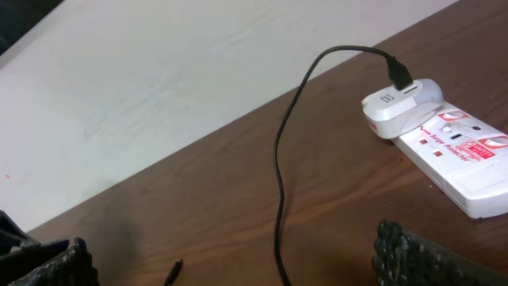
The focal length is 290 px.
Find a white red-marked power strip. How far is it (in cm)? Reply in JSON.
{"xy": [454, 146], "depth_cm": 24.6}
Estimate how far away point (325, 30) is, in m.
0.530
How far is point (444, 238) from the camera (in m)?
0.219
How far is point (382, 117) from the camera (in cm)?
28.8
